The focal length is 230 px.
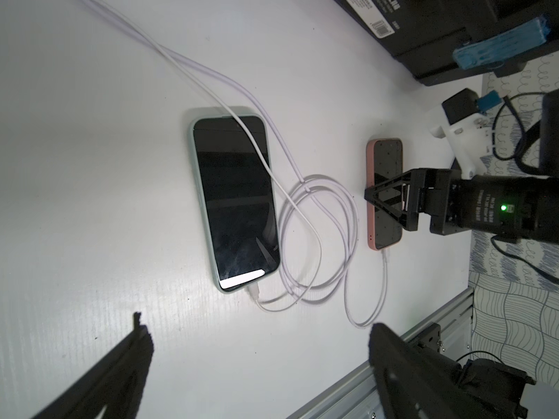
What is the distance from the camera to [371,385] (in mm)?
371

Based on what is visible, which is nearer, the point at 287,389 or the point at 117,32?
the point at 117,32

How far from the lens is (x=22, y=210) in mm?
132

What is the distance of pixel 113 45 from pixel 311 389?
37.8 centimetres

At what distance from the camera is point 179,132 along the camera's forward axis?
0.18 meters

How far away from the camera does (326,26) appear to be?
25.3cm

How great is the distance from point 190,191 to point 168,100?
2.68 inches

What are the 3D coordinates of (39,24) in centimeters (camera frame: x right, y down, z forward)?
(-14.5, -10.4, 12.8)

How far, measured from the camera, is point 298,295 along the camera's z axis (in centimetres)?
26.8

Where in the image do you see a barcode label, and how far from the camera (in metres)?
(381,26), 0.280 metres

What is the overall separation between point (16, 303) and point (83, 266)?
0.126 ft

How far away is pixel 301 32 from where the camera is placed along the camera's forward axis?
9.18 inches

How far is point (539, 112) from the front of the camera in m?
0.53

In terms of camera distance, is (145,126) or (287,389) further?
(287,389)

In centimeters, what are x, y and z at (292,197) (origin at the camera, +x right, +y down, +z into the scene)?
(1.2, -1.2, 24.6)

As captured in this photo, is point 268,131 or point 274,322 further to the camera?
point 274,322

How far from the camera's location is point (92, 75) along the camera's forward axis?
145 millimetres

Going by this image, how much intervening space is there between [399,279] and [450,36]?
31.6 centimetres
